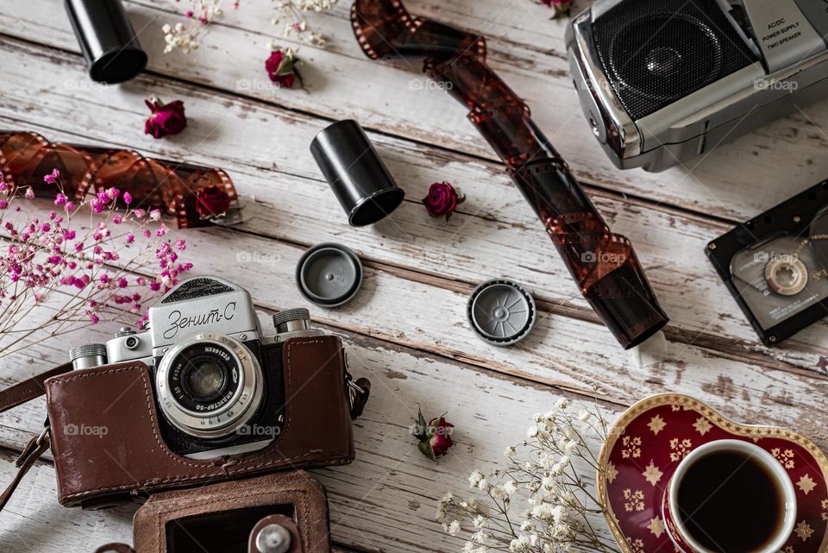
need distance the black film canister near (355, 172) to the brown leather camera case near (136, 447)
No need to be exact. Say it as you would aloud.
Seventeen centimetres.

Depth ordering question: the camera lens near (209, 385) in front of pixel (461, 3) relative to the camera?
Yes.

Based on this photo, what's the distance between the camera lens near (209, 385) and pixel (431, 329)? No need to be exact. Say it as you would aloud.
Thirteen centimetres.

How far does the black film canister near (355, 172) lie from the point of view of this shot? No need to be exact. Say it as you would aloud.
Sixty-one centimetres.

